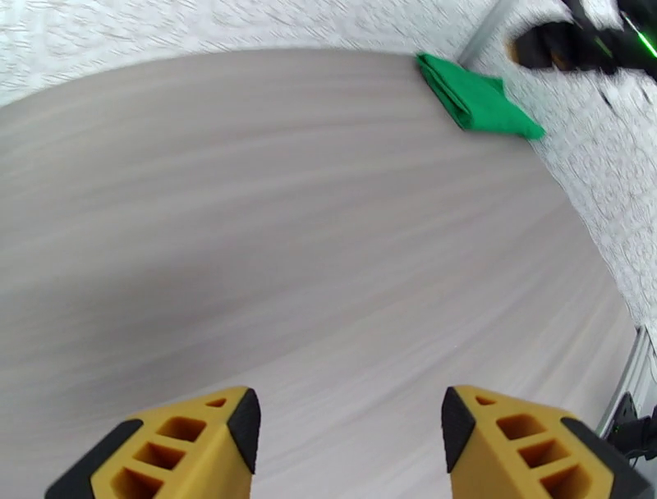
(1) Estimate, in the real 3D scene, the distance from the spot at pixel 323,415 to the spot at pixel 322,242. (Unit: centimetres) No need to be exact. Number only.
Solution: 15
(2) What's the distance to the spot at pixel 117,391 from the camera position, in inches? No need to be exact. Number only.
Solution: 7
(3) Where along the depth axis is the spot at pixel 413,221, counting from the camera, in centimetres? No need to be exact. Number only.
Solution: 38
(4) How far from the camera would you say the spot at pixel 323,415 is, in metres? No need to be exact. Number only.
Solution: 0.24
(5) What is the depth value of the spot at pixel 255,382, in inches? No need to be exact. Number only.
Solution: 9
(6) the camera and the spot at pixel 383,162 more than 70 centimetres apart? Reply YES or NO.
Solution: NO
